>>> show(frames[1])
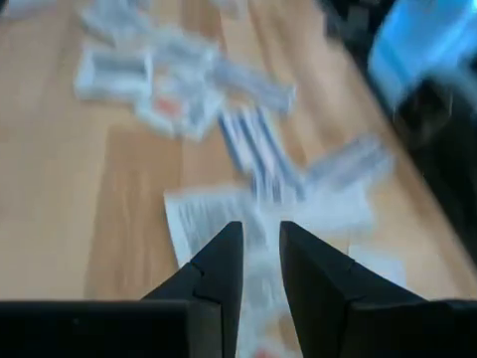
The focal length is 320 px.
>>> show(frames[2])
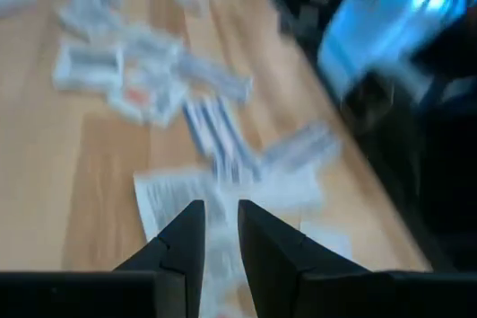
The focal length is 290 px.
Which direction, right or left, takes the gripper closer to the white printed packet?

left

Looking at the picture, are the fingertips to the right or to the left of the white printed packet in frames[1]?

right

